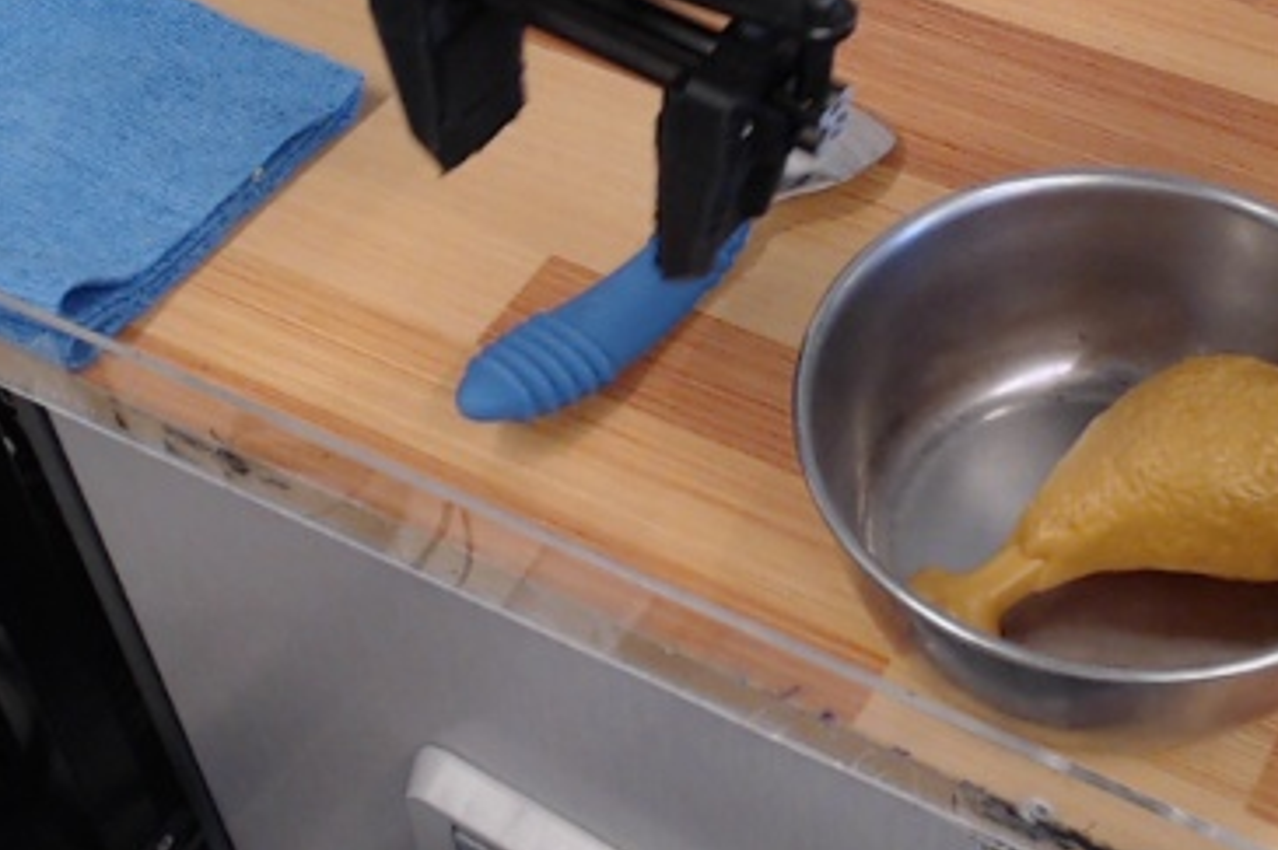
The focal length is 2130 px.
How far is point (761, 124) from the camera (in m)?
0.362
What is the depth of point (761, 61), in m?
0.353
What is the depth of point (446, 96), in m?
0.397
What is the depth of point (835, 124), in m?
0.363
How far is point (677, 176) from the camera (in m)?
0.366
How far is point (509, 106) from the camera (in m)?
0.419
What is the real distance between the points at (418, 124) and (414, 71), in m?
0.013
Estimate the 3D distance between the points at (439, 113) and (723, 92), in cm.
7.2
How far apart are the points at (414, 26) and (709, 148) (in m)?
0.063
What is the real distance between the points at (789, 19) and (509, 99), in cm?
9.4
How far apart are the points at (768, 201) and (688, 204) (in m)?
0.027
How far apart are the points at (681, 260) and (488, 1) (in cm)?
5.8
